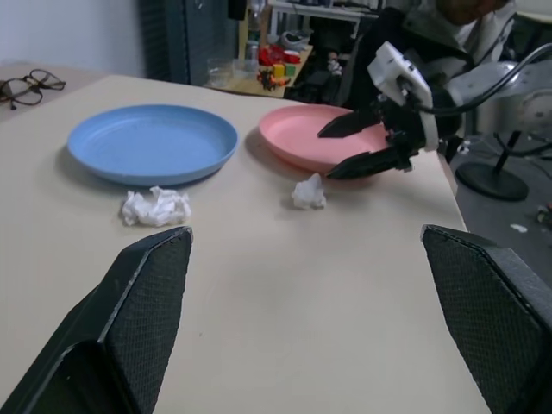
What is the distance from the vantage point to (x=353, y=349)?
0.225m

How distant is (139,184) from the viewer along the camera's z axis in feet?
1.109

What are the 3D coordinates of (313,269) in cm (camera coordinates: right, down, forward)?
(3.4, 5.0, 28.5)

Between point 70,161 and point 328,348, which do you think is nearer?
point 328,348

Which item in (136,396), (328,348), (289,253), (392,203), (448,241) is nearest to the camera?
(136,396)

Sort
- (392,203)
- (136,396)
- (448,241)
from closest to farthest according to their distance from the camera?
(136,396)
(448,241)
(392,203)

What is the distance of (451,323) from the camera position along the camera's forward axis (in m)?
0.087

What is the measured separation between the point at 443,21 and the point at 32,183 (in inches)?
39.68

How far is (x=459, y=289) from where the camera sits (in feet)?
0.270

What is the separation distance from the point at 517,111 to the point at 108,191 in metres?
0.409

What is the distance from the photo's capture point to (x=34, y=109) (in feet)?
1.611

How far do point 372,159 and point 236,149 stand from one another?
176mm

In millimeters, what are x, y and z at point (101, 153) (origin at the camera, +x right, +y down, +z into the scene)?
(-195, -65, 384)

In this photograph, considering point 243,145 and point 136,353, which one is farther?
point 243,145

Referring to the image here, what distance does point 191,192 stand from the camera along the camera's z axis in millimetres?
358

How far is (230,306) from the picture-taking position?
0.245 meters

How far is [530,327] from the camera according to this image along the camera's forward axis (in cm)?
5.9

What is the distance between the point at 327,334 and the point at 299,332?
1.9 cm

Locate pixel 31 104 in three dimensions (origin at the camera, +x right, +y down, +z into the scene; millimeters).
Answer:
(-362, -158, 504)

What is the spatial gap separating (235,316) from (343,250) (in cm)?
12.0

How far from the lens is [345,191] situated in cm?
38.9

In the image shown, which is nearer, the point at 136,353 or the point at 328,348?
the point at 136,353

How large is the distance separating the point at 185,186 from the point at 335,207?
16.3 cm
